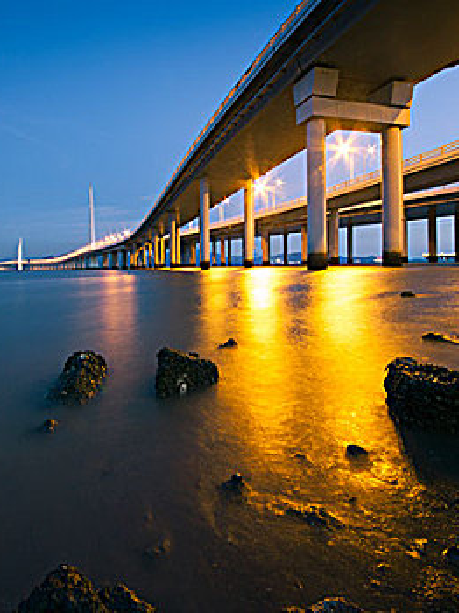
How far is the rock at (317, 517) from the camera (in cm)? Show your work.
Edges: (283, 511), (344, 525)
True size ≈ 30.0 cm
Apparent size = sqrt((344 - 283)^2 + (525 - 511)^2) = 63 px
Focal length ≈ 360 px
Depth = focal length * true size / apparent size = 360 * 30.0 / 63 = 171.4 cm
